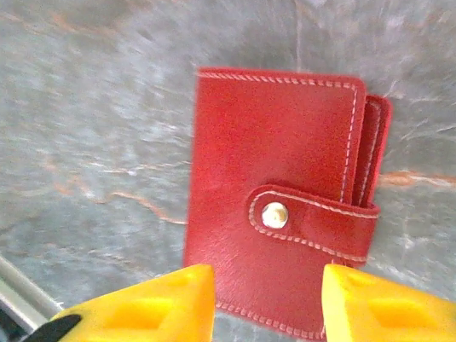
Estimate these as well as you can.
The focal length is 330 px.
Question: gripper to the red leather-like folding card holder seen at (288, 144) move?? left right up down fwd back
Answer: 1 cm right, then 2 cm up, then 4 cm forward.

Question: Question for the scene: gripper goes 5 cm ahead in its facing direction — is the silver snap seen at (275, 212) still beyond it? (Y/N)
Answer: N.

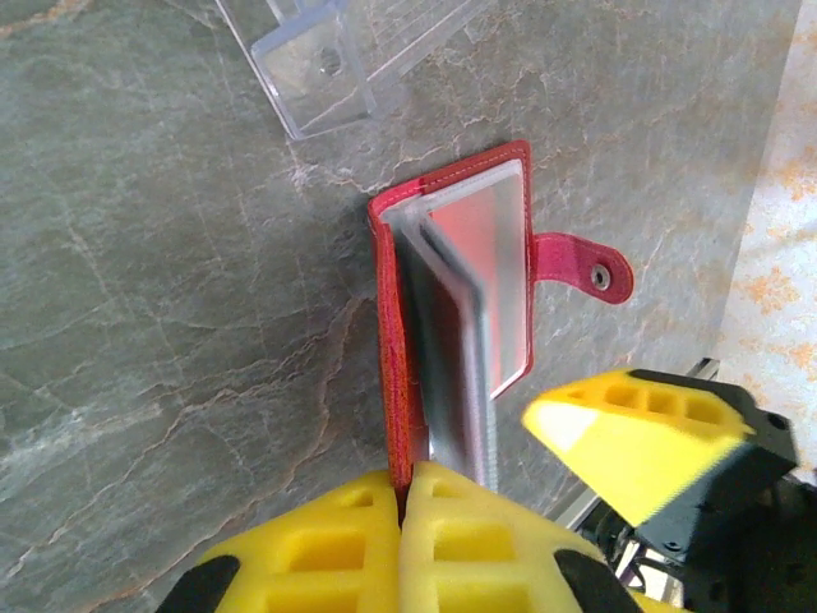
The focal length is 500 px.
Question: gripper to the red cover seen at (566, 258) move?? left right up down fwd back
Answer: 6 cm right, then 0 cm up, then 12 cm forward.

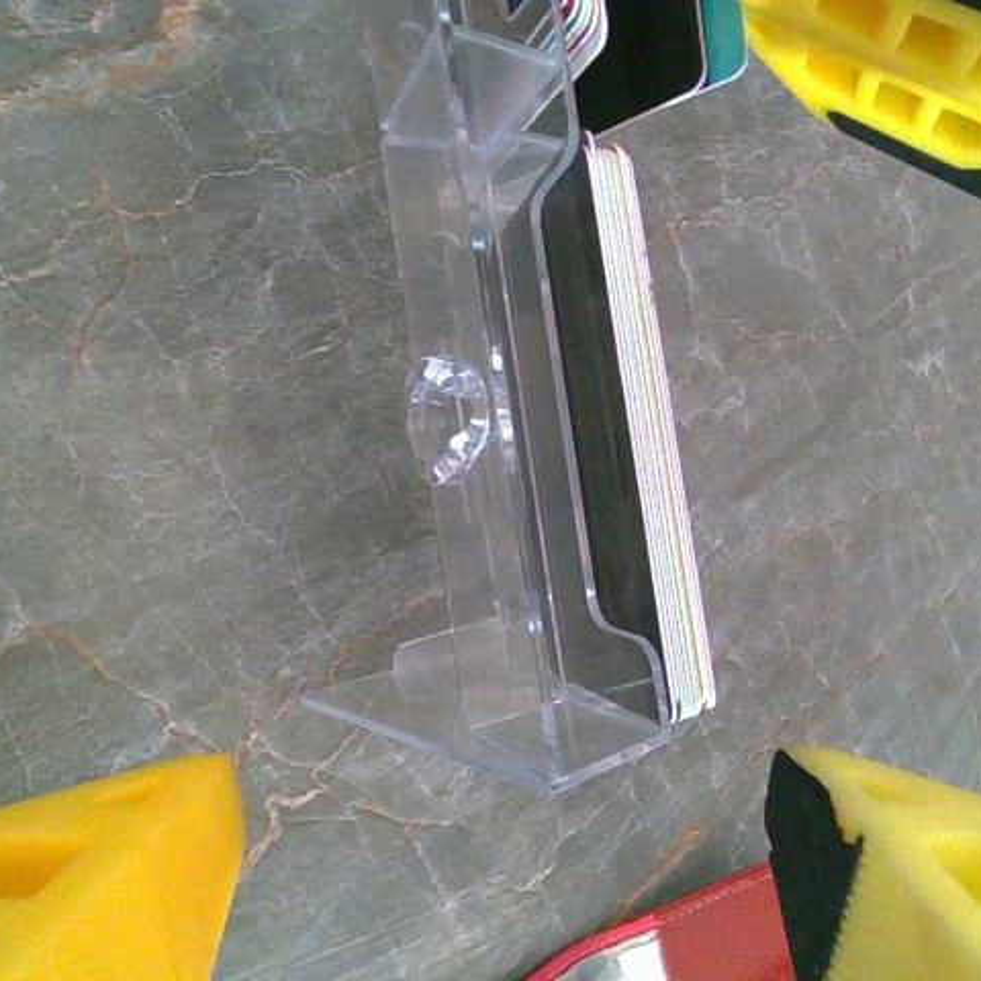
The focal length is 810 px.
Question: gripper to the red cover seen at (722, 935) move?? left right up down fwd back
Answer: 6 cm right, then 14 cm down, then 8 cm forward.

